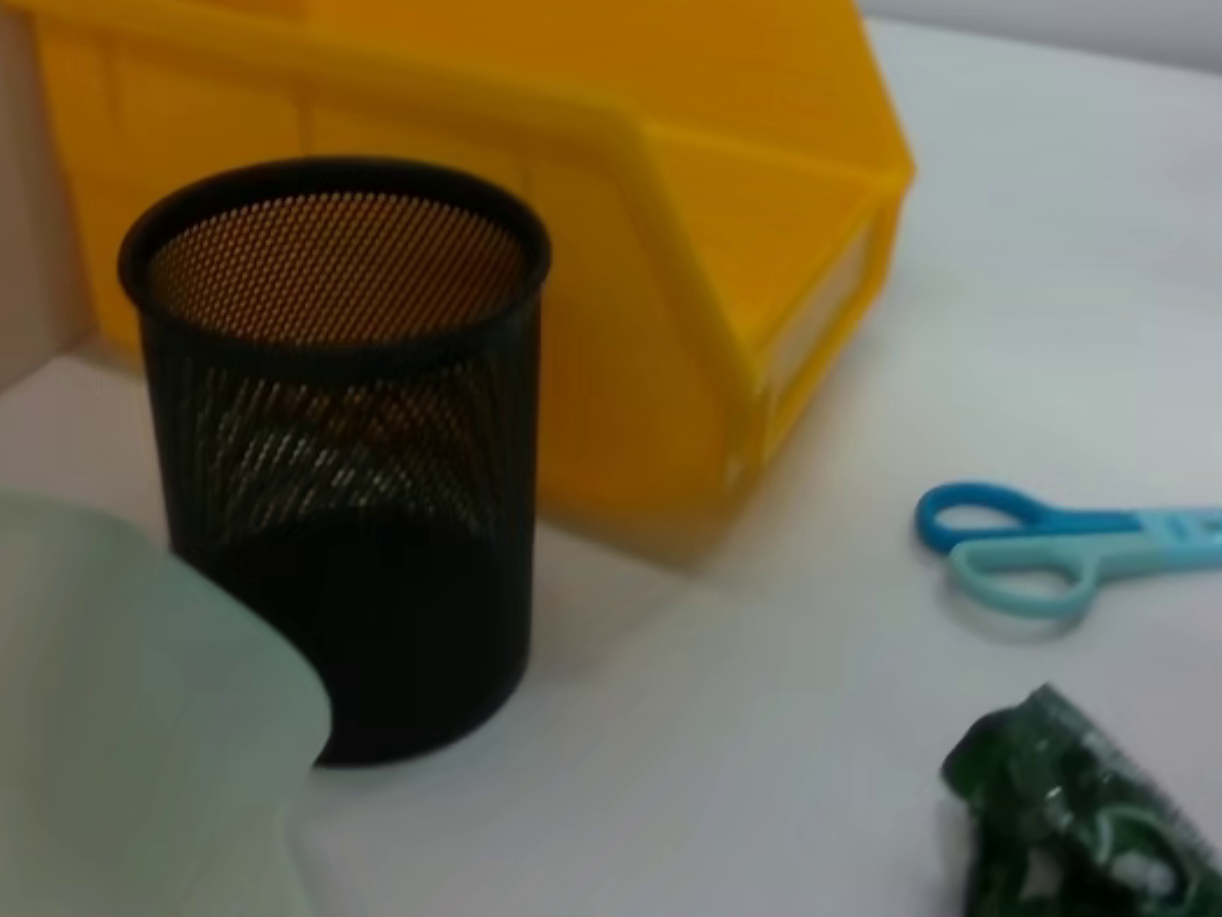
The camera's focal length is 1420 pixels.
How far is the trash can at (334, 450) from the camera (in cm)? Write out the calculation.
Actual size ~ 12.8 cm
Opposite edges: (334, 159), (334, 764)
Size in pixels = 764 - 159 = 605 px
Distance from the camera = focal length * actual size / size in pixels = 1420 * 12.8 / 605 = 30.0 cm
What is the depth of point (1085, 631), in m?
0.339
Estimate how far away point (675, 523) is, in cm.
37.0
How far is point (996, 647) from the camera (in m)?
0.334
